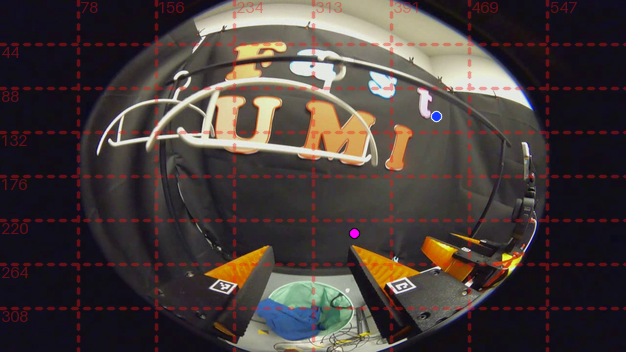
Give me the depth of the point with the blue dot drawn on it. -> ~62.4 cm
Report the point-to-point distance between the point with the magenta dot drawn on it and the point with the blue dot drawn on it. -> ~94.2 cm
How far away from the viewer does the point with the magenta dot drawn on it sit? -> ~86.4 cm
